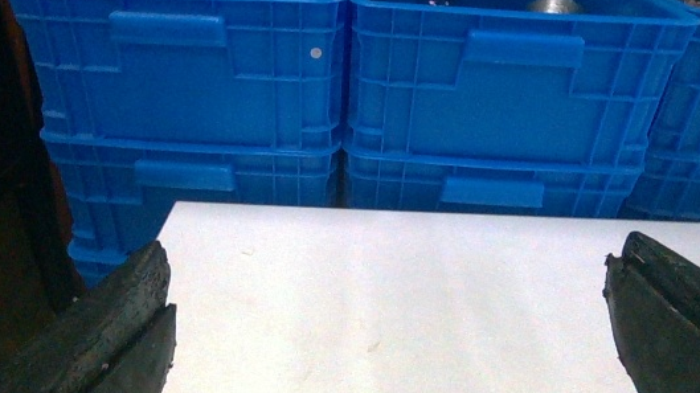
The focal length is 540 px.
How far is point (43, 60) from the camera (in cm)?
50.5
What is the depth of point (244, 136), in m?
0.538
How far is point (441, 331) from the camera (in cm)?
42.0
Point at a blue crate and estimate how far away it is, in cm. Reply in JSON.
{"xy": [193, 36], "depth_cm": 47.3}
